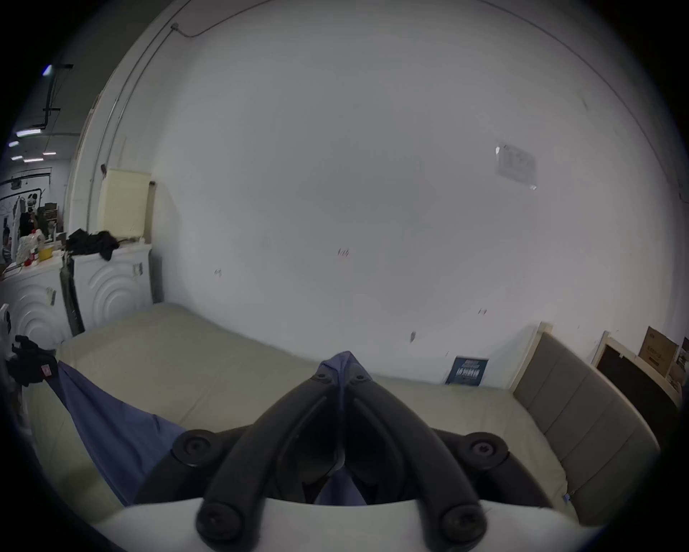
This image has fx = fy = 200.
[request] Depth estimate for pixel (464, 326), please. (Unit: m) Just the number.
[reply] 0.73
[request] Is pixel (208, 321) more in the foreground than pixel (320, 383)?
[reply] no
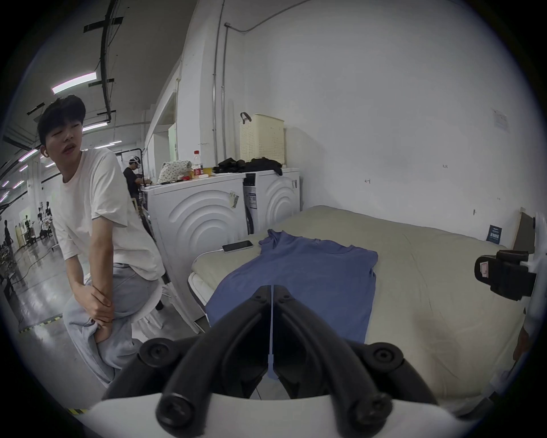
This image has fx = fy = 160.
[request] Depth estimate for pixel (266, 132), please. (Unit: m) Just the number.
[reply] 1.28
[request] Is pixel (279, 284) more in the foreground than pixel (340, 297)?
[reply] no
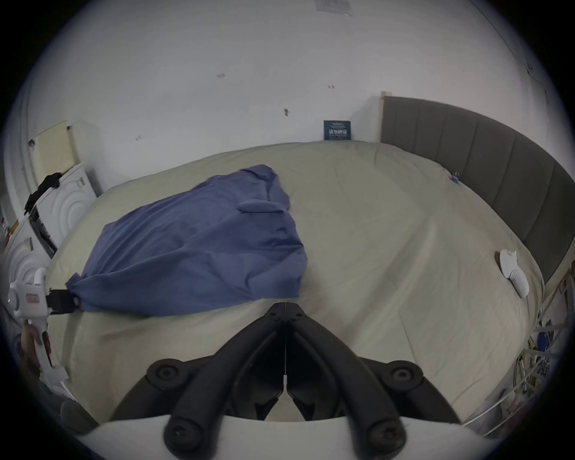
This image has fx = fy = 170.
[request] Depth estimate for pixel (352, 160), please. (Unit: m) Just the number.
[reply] 0.55
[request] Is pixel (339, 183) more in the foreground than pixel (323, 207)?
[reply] no
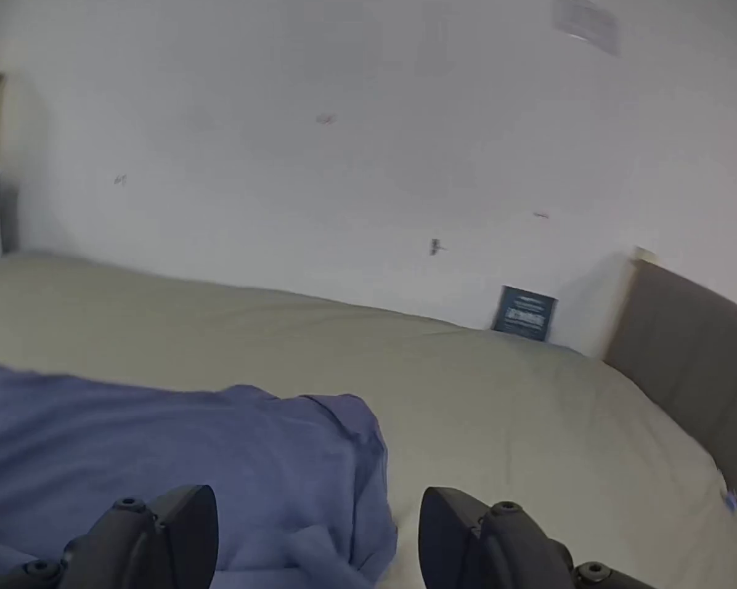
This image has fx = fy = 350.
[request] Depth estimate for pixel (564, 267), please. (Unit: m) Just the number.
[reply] 0.92
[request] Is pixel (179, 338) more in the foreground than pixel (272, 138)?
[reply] yes
